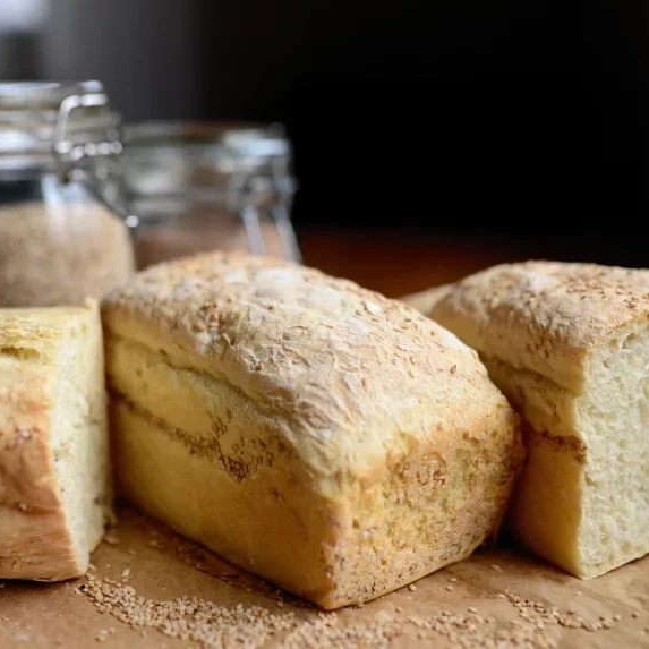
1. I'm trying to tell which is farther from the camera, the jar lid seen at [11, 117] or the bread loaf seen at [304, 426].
The jar lid
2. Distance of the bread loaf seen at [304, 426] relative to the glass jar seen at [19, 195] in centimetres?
24.9 centimeters
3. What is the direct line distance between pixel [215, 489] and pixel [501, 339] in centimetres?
13.8 centimeters
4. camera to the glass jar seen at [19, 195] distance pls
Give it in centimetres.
69.6 centimeters
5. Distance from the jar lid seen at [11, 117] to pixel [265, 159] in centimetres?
19.1 centimeters
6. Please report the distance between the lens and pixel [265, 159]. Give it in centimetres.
83.2 centimeters
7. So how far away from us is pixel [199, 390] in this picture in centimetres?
57.4 centimeters
